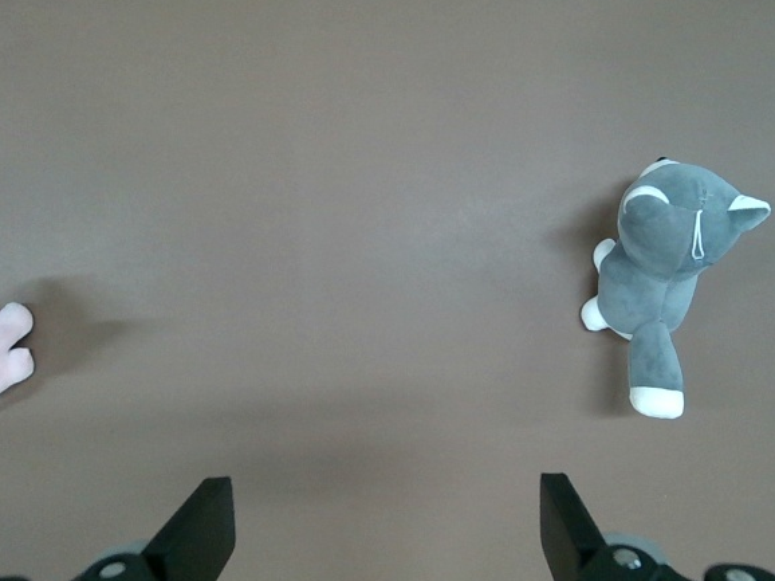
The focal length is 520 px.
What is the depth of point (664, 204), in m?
0.49
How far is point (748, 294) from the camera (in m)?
0.64
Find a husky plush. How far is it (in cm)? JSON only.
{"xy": [681, 216], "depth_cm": 48.6}
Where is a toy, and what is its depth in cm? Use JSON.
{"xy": [11, 365], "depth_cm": 60.1}
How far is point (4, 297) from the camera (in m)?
0.63
